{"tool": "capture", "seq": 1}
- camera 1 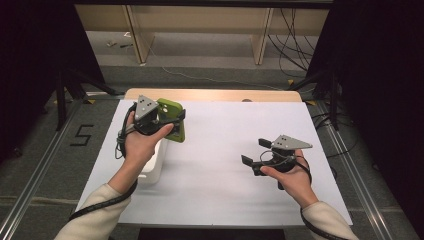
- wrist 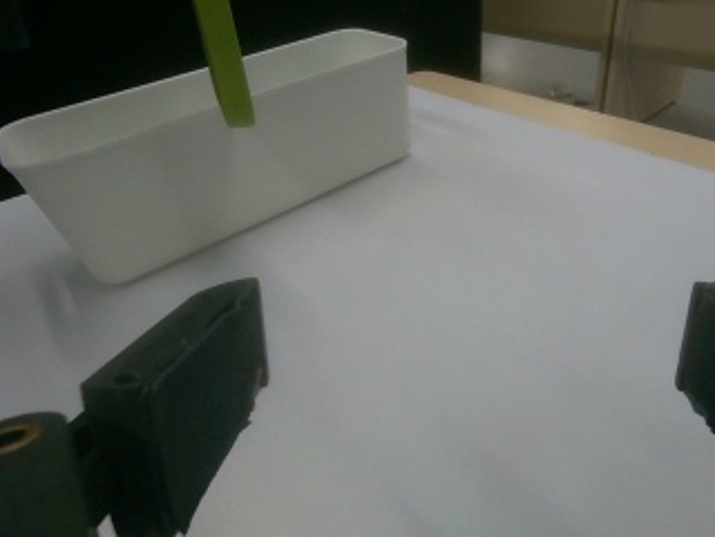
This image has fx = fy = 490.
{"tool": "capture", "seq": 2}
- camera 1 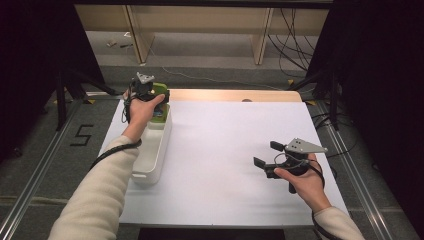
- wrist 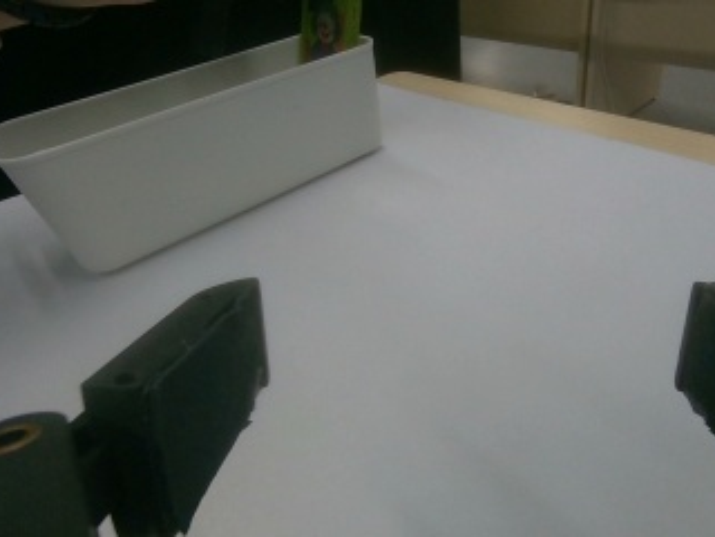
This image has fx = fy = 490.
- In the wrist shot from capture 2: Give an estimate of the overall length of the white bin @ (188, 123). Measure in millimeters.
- Around 256 millimeters.
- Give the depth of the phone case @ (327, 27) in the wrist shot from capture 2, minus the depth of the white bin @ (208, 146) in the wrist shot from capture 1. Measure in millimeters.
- 98 millimeters.
